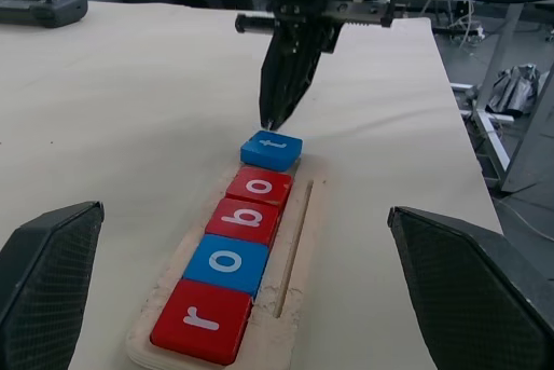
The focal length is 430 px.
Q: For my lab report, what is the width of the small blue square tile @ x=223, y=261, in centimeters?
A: 2.9 cm
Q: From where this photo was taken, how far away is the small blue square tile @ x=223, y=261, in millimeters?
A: 174 mm
